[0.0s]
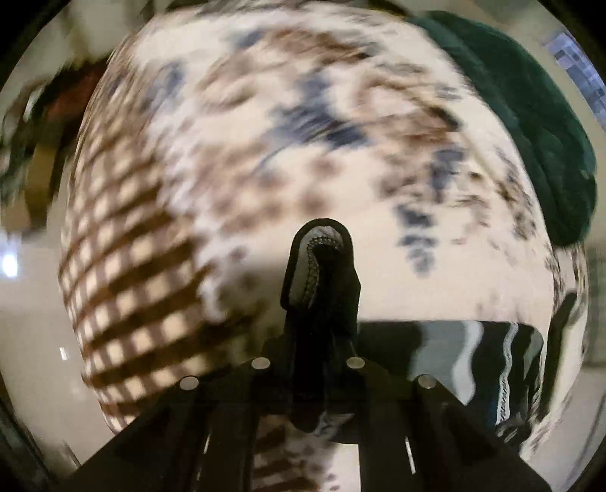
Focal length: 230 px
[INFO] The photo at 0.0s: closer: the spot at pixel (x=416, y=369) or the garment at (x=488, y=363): the spot at pixel (x=416, y=369)
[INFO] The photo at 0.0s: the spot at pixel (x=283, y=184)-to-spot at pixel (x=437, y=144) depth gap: 5.9 cm
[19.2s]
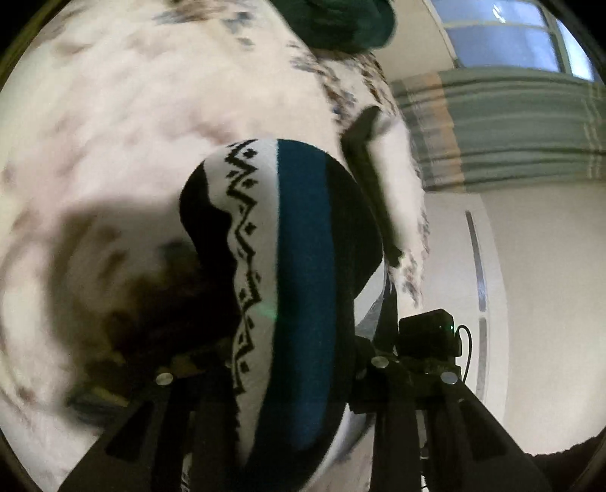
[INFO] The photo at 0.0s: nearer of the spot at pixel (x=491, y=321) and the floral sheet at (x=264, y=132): the floral sheet at (x=264, y=132)
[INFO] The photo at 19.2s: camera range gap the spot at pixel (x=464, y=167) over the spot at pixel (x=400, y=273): 63.6 cm
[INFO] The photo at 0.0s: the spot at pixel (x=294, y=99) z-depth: 17.5 cm
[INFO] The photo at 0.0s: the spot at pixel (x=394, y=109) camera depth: 20.5 cm
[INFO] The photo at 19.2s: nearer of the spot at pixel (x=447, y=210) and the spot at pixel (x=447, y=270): the spot at pixel (x=447, y=270)
